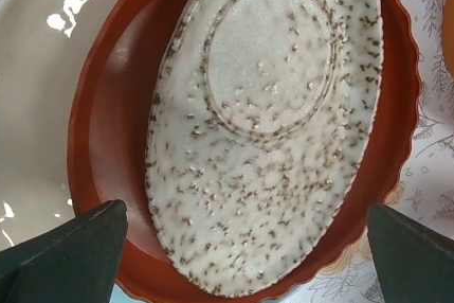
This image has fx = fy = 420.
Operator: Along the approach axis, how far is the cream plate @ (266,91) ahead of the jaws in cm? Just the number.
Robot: 5.7
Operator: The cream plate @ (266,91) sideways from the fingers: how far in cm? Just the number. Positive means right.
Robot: +0.8
